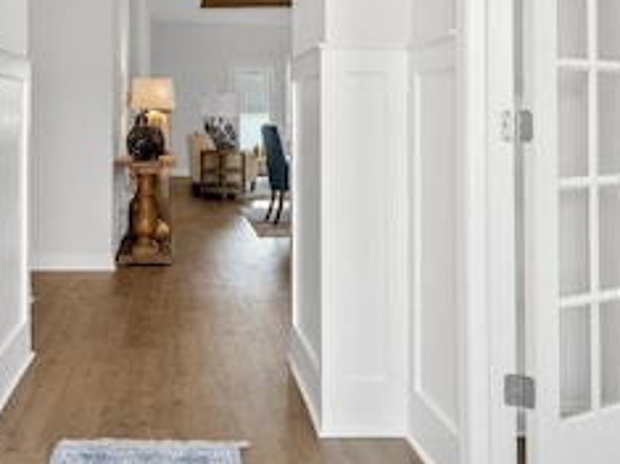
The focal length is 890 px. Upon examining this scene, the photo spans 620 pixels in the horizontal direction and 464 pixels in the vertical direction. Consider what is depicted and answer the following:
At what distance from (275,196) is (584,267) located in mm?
7066

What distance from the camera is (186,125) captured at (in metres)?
13.6

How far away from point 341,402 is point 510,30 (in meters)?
1.29

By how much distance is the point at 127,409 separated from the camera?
120 inches

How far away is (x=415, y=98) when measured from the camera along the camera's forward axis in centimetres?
282

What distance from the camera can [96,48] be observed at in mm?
5689

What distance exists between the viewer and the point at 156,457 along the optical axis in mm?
2635

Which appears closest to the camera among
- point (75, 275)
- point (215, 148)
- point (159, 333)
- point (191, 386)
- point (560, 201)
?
point (560, 201)

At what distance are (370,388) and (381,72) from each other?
1005 millimetres

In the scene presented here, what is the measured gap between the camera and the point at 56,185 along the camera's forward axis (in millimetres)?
5655

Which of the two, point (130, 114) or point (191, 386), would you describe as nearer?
point (191, 386)

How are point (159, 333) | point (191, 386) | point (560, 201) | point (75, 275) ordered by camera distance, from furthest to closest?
1. point (75, 275)
2. point (159, 333)
3. point (191, 386)
4. point (560, 201)

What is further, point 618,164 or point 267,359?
point 267,359

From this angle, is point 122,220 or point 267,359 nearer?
point 267,359

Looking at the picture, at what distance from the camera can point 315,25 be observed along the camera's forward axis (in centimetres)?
308

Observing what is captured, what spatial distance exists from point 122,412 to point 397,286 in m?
1.00

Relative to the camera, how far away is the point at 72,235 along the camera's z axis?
18.7 feet

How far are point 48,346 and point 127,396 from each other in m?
0.79

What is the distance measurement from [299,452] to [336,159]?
35.2 inches

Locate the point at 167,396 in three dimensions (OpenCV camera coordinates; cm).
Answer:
(-51, 58, 322)

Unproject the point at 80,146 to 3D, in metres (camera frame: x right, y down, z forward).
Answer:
(-1.51, -0.56, 5.70)

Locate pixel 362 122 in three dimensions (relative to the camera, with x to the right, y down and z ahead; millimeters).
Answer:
(163, -359, 2916)

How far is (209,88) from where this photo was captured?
13.6 m
